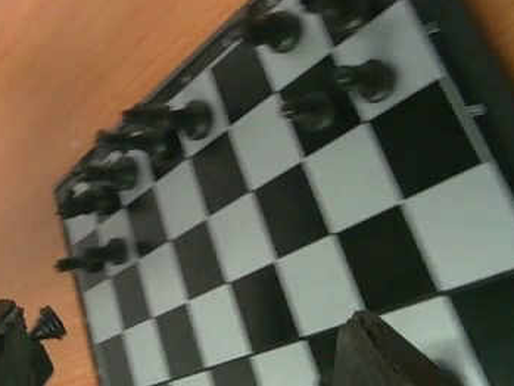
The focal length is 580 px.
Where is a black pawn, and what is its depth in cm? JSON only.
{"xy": [373, 78], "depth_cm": 20.0}
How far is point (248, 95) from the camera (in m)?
0.256
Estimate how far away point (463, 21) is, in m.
0.185
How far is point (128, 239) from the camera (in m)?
0.324
